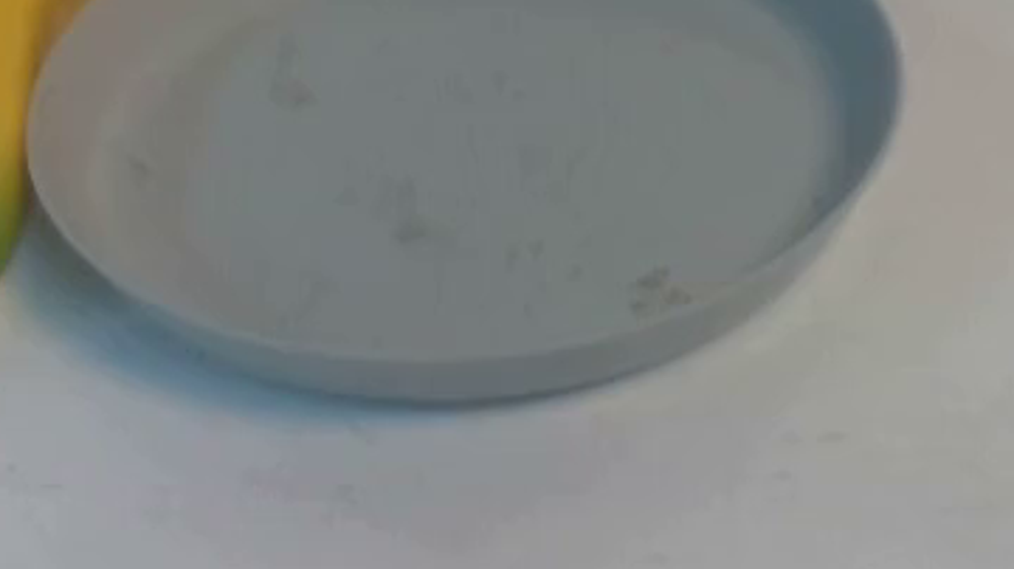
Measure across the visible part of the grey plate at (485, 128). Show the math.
Actual size ≈ 17.7 cm
Opposite edges: (32, 129), (888, 129)
Size in pixels = 888 - 32 = 856 px
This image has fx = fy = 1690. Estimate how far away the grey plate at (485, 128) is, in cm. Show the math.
Depth = focal length · actual size / size in pixels = 1690 · 17.7 / 856 = 34.9 cm
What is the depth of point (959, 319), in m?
0.324
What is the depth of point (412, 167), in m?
0.361
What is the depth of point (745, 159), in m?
0.358
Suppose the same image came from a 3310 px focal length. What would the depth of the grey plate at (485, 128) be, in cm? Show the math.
Depth = focal length · actual size / size in pixels = 3310 · 17.7 / 856 = 68.4 cm
